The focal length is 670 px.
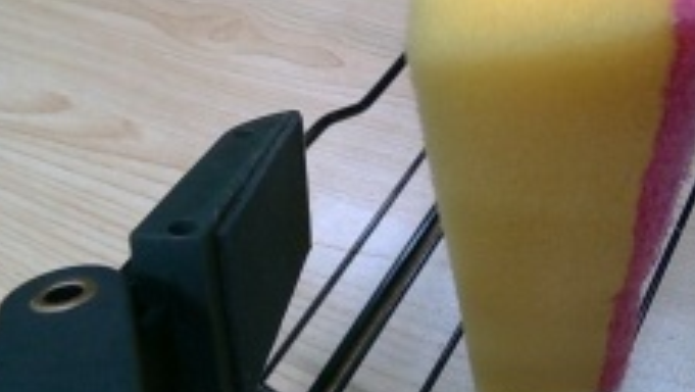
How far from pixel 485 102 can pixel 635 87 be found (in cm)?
1.5

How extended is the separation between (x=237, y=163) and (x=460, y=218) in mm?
28

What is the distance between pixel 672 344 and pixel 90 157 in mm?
211

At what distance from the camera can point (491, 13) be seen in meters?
0.060

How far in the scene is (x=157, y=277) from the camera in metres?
0.075

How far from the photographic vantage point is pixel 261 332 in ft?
0.274

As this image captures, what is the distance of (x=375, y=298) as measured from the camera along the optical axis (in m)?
0.201

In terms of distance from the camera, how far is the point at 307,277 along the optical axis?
0.702 ft

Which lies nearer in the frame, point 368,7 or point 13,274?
point 13,274

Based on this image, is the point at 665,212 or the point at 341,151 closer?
the point at 665,212

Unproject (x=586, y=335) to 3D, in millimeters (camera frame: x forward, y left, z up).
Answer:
(107, -39, -23)

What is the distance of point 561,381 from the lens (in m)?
0.124

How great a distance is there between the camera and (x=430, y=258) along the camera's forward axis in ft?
0.678

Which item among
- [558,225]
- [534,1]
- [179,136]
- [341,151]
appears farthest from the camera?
[179,136]

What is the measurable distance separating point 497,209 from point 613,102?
22mm

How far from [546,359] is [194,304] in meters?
0.068

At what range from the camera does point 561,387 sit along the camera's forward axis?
0.416ft

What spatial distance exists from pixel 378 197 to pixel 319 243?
0.079ft

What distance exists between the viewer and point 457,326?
191 mm

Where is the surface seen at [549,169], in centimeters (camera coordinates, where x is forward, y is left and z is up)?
(7.2, -2.3, 0.3)

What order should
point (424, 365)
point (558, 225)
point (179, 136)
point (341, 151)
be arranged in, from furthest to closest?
1. point (179, 136)
2. point (341, 151)
3. point (424, 365)
4. point (558, 225)

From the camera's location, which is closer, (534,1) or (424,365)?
(534,1)

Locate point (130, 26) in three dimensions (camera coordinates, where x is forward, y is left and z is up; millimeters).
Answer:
(304, 94, 75)
